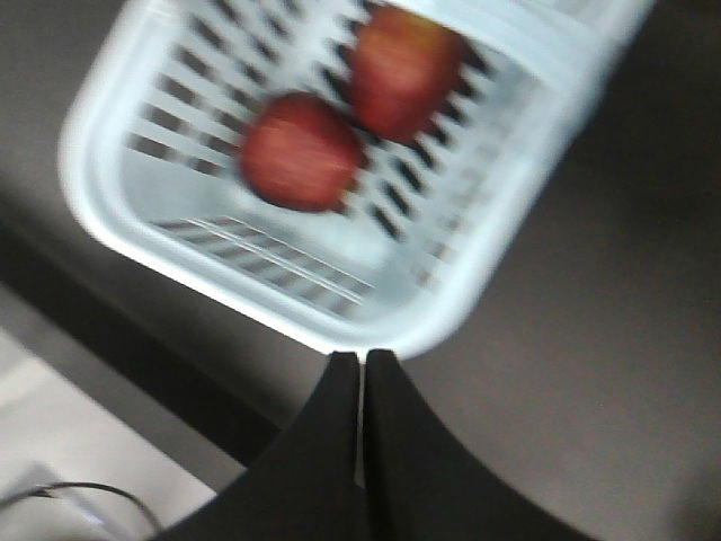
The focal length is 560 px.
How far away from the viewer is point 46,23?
0.43 m

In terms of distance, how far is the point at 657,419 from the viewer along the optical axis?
37.9cm

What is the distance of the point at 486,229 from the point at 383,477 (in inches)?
7.38

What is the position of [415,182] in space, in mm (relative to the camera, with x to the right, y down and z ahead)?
(37, -52, 380)

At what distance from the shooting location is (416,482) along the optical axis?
73 mm

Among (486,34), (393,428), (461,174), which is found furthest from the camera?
(461,174)

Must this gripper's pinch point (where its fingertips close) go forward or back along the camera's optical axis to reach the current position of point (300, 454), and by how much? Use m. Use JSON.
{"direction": "back", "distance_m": 0.041}

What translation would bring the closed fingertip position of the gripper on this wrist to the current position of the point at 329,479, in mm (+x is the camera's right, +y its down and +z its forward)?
(-4, -2, -47)

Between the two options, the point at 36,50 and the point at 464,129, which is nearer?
the point at 464,129

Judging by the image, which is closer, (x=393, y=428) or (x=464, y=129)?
(x=393, y=428)

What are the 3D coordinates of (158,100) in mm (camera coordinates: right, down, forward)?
(-95, -76, 270)

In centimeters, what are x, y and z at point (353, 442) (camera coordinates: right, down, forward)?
(-0.1, 2.8, 8.8)

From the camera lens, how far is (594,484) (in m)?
0.38

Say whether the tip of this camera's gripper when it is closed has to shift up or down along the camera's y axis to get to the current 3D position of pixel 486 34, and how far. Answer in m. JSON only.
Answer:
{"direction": "up", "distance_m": 0.122}

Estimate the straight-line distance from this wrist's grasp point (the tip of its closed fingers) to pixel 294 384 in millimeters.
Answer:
297

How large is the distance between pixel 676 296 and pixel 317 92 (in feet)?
0.89

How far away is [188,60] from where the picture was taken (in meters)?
0.31

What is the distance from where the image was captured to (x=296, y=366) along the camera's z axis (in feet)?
1.34

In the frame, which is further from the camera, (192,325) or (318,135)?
(192,325)

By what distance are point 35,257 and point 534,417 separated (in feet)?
1.20

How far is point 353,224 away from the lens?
39.2 cm

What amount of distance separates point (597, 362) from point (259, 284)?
0.24m

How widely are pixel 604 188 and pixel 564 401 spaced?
0.14 m

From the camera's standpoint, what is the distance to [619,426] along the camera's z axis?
38.1 centimetres

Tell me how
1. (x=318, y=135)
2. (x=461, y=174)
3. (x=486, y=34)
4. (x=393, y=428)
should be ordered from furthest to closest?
(x=461, y=174)
(x=318, y=135)
(x=486, y=34)
(x=393, y=428)

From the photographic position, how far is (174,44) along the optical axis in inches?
10.36

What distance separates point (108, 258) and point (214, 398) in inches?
5.03
